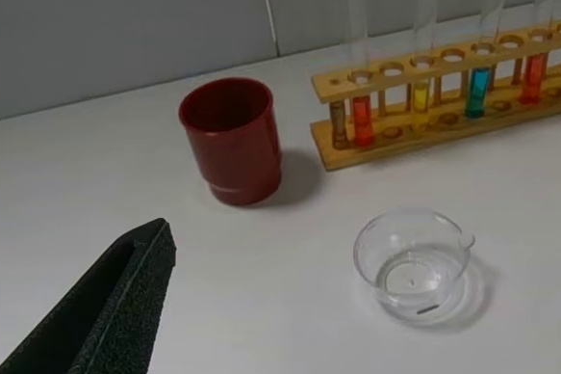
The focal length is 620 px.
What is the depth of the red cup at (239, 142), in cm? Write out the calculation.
Actual size ≈ 11.1 cm
Opposite edges: (215, 81), (262, 199)
Apparent size = √((262 - 215)² + (199 - 81)²) = 127 px
Distance from the camera = focal length · actual size / apparent size = 620 · 11.1 / 127 = 54.2 cm
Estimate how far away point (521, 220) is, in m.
0.53
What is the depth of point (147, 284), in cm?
11.0
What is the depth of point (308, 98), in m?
0.66
